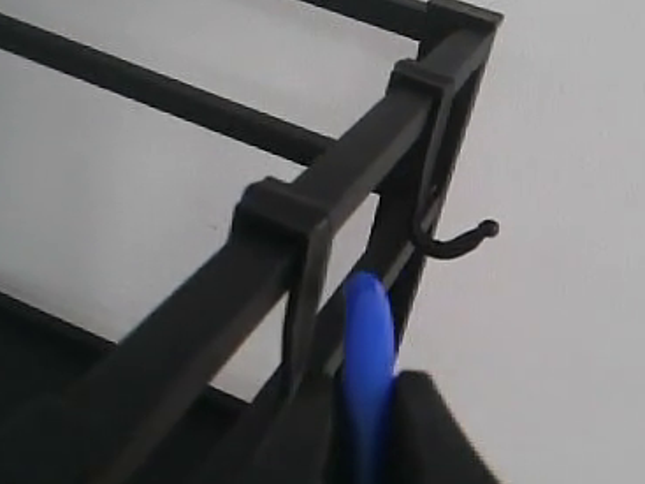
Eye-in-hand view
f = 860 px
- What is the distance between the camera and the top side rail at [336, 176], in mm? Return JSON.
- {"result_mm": 166}
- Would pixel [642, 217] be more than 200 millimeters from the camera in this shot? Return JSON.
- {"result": true}
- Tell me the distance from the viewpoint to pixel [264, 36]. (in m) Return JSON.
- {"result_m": 0.34}
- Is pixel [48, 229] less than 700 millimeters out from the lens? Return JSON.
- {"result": true}
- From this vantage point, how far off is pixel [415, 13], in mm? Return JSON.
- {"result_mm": 274}
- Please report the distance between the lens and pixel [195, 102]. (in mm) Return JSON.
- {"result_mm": 333}
